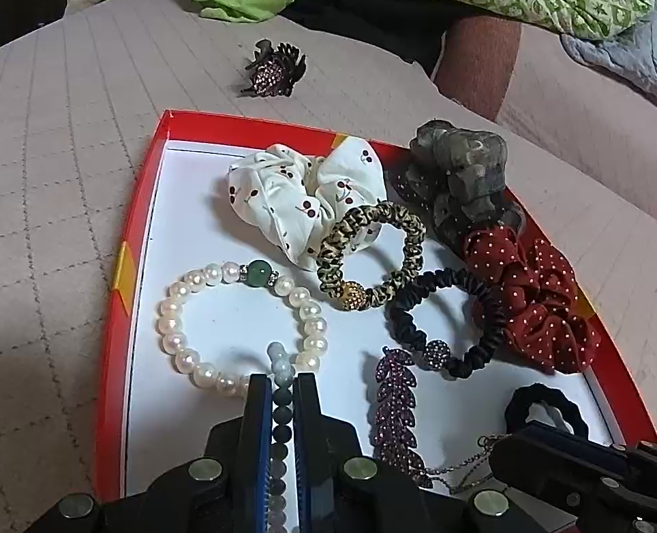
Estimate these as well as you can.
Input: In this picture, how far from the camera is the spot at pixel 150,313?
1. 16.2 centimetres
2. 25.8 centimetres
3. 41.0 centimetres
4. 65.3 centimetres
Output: 1.
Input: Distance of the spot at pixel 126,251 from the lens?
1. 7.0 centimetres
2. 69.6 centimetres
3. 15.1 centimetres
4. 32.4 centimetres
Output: 3.
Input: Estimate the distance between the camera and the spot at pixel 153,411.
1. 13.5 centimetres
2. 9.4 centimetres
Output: 1.
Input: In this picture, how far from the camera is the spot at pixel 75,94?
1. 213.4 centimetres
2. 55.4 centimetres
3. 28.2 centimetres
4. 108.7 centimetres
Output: 3.
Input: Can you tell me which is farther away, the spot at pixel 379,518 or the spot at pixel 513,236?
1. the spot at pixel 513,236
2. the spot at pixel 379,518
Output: 1.
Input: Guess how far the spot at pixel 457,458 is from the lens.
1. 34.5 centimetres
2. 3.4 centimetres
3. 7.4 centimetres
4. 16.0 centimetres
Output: 4.
